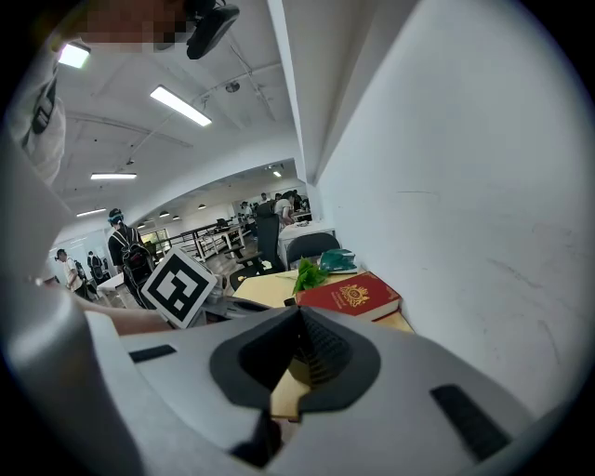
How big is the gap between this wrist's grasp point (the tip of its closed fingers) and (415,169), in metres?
0.296

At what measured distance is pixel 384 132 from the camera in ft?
0.815

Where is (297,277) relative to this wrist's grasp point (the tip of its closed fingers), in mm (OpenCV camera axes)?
(-7, 133, 543)

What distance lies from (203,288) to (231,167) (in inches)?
153.95

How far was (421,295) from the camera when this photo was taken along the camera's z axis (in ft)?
0.754

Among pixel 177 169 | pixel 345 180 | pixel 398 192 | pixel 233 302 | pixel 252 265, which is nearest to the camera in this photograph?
pixel 233 302

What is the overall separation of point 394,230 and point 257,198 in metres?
4.672

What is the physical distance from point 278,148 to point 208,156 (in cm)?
192.7

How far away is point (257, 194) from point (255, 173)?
715 mm

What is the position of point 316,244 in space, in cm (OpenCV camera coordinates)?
(13.8, 5.6, 116.0)

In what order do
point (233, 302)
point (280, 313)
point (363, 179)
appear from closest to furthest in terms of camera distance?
point (280, 313) → point (233, 302) → point (363, 179)

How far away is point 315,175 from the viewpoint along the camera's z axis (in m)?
2.275

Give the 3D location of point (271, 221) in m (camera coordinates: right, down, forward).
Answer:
(-0.293, -0.173, 1.441)

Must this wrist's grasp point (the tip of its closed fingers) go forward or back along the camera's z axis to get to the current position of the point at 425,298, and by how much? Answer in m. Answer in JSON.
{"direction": "forward", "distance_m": 0.111}

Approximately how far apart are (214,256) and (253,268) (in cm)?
370.1

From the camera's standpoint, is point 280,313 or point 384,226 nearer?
point 280,313

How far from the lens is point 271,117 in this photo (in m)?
2.813

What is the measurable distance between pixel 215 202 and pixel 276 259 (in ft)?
14.099

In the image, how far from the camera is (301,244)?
1181 mm

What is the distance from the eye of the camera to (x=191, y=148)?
2957mm

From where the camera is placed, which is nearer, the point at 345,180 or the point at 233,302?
the point at 233,302

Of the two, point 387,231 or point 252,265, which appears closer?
point 387,231

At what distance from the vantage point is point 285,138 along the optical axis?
9.656ft

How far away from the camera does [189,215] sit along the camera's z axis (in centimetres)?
447.4

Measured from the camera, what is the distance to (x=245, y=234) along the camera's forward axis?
4977 mm

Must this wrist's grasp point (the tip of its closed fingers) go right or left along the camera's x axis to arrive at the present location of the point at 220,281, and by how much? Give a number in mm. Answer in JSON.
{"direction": "left", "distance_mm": 107}

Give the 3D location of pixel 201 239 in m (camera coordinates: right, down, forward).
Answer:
(-3.084, 0.035, 3.863)
